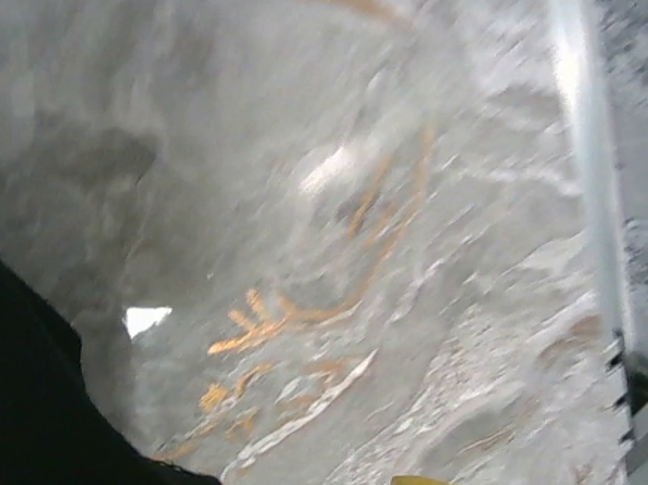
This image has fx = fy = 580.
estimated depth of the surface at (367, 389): 0.144 metres.
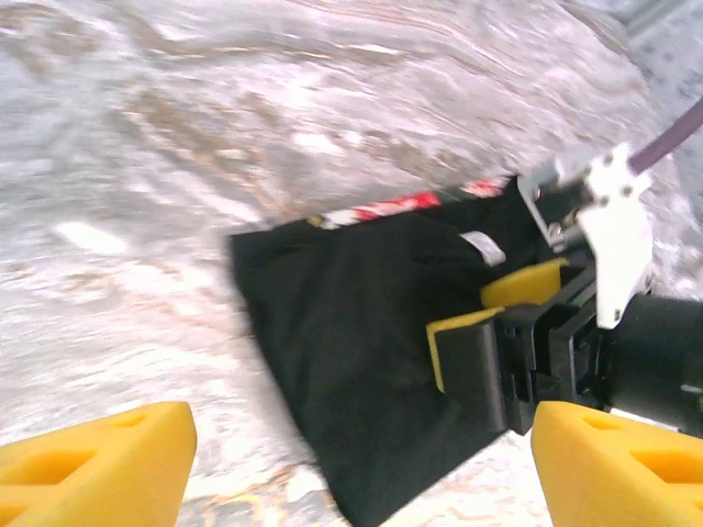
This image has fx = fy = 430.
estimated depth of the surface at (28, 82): 0.229 metres.
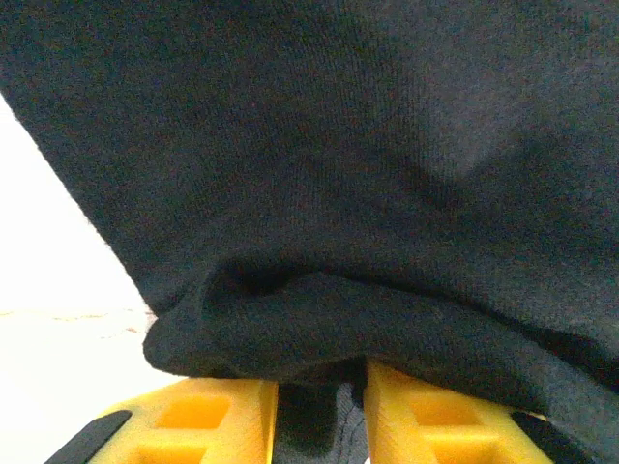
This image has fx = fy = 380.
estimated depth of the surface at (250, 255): 0.077 metres.
